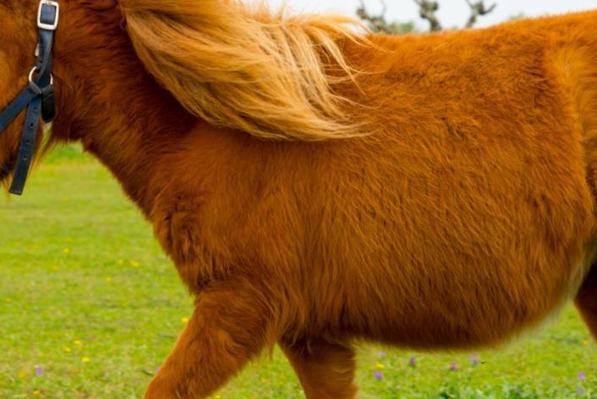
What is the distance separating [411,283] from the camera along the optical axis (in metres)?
4.12

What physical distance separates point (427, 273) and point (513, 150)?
54 centimetres

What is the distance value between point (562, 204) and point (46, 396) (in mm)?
4120

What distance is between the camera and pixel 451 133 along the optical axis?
4142 millimetres

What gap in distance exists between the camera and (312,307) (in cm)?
417

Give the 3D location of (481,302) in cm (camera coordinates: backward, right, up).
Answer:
(-415, 67, -37)

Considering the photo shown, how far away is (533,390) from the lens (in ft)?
22.3

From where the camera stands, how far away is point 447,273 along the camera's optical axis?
412 cm

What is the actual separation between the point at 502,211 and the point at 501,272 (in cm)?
22

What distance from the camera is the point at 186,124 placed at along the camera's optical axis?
4315 millimetres

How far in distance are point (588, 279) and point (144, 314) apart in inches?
228

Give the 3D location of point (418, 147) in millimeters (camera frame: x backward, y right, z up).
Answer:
(-4149, 436, 187)

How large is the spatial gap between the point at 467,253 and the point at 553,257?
1.06ft

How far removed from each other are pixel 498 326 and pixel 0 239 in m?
11.2

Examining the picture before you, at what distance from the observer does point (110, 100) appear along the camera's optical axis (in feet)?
14.3

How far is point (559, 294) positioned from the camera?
4.28 meters

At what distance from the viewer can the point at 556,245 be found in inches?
163

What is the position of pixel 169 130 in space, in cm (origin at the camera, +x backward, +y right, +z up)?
(-430, -48, 26)
